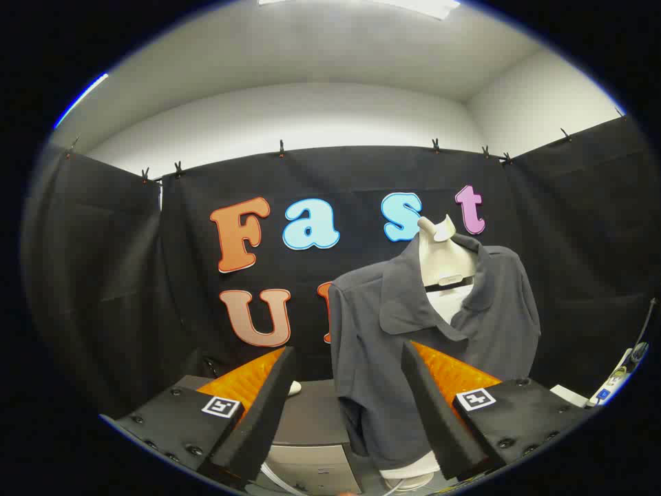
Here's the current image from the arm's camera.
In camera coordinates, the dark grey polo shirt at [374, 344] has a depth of 32.3cm.
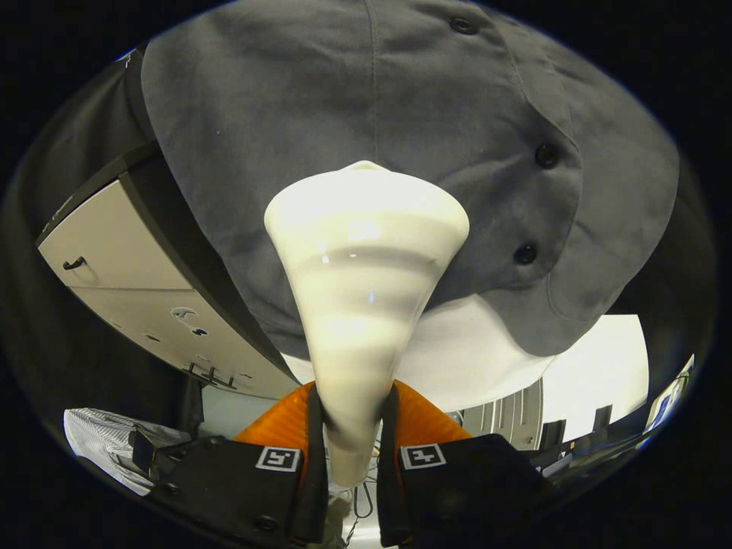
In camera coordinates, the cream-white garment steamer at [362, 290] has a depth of 11.3cm.
